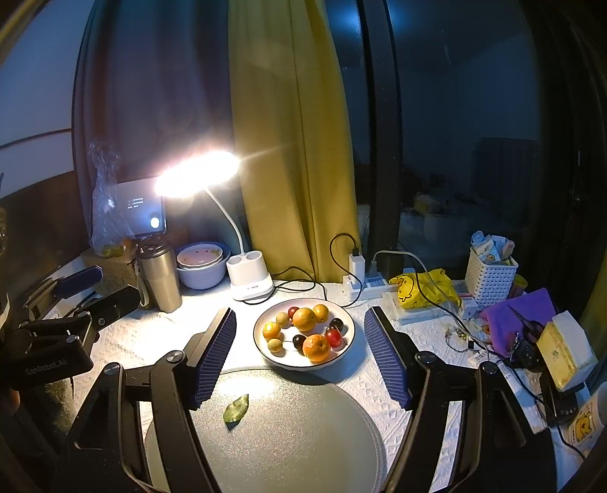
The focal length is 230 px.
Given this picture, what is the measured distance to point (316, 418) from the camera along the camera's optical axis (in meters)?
0.25

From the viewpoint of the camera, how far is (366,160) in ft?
1.74

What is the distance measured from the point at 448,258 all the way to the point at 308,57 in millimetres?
631

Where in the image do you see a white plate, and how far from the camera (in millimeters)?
[261, 351], 341 millimeters

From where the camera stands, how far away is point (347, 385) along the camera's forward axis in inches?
11.94

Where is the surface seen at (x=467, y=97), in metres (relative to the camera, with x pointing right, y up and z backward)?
(0.436, 0.394, -0.396)

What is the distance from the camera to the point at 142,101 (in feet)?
1.41

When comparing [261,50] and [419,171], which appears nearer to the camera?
[261,50]

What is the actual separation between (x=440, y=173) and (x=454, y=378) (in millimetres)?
574

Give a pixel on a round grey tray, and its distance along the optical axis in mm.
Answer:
(303, 436), 228 mm

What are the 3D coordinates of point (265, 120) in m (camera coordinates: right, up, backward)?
(-0.067, 0.242, -0.393)

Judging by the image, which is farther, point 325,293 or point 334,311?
point 325,293

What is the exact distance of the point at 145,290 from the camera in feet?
1.43

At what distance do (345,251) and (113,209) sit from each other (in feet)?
1.99

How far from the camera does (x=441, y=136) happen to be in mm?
450

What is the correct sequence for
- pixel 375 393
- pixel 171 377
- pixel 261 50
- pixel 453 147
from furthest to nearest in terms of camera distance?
1. pixel 453 147
2. pixel 261 50
3. pixel 375 393
4. pixel 171 377

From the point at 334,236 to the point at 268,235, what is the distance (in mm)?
154

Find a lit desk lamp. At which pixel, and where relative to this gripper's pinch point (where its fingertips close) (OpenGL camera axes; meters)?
(250,284), offset (-0.123, -0.052, -0.423)

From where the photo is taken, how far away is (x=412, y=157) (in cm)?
48.0

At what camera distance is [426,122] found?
0.44 meters
